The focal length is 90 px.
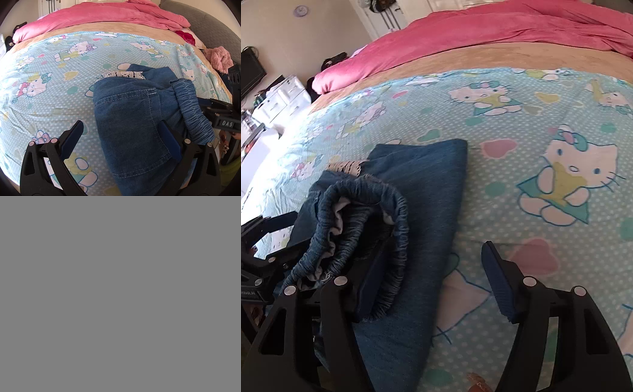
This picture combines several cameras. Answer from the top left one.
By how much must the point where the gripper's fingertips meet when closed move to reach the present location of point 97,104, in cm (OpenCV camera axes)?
(-2.9, -2.4, -1.0)

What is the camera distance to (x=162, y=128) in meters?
0.088

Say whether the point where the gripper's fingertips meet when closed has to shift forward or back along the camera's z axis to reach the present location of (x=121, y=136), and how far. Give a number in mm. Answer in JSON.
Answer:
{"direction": "back", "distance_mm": 38}

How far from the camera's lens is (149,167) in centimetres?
7.1

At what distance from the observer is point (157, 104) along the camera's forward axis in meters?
0.107

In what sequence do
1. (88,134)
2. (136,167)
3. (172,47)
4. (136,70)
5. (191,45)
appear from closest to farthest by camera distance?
(136,167) → (88,134) → (136,70) → (172,47) → (191,45)

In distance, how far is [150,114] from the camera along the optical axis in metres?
0.102

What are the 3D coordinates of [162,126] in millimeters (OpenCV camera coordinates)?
(46, 33, 89)

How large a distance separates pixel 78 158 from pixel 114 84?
0.117 metres

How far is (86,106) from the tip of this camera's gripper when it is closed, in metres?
0.060

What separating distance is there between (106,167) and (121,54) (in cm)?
25.5

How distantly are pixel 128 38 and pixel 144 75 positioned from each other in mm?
249

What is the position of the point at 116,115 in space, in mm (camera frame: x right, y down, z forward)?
(-5, 22, 103)

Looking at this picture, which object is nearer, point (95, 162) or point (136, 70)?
point (95, 162)

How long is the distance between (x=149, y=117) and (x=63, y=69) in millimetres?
213

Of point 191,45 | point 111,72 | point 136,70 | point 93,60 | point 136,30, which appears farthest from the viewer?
point 191,45

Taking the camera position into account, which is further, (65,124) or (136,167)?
(65,124)

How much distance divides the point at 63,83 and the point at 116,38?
0.258m

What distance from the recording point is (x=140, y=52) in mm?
264

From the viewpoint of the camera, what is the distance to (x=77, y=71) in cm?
18.7

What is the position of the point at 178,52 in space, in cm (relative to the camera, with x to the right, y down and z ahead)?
(24.8, -18.6, 30.9)

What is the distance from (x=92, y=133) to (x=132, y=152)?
0.066m

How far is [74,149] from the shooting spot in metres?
0.104

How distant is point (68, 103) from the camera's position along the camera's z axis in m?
0.143

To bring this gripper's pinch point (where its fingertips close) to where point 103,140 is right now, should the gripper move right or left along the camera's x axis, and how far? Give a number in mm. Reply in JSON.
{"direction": "left", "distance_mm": 19}

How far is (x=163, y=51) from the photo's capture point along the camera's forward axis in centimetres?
30.8

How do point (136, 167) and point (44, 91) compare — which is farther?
point (44, 91)
